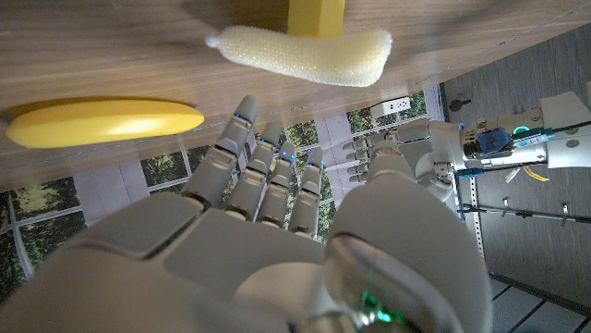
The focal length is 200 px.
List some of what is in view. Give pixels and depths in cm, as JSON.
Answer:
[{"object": "yellow block", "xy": [315, 15], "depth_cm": 10.7}]

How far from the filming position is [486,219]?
1766mm

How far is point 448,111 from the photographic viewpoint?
1.80m

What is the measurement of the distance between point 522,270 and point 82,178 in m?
2.71

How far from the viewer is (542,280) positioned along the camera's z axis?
155.1 cm

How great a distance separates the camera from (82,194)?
0.56m

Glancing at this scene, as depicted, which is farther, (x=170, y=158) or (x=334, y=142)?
(x=334, y=142)

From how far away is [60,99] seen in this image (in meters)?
0.18

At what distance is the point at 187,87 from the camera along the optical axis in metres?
0.22

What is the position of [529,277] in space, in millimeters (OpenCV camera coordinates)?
(1812, 748, 1616)

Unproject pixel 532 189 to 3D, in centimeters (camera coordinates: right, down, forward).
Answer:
(165.3, 9.9, 145.6)

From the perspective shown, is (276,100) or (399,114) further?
(399,114)

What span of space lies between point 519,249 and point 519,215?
271mm

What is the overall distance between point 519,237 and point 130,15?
2.40 m

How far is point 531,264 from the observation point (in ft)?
5.19

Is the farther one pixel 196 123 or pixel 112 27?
pixel 196 123

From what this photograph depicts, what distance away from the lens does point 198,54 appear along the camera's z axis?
167 mm

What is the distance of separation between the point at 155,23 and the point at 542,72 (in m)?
2.04
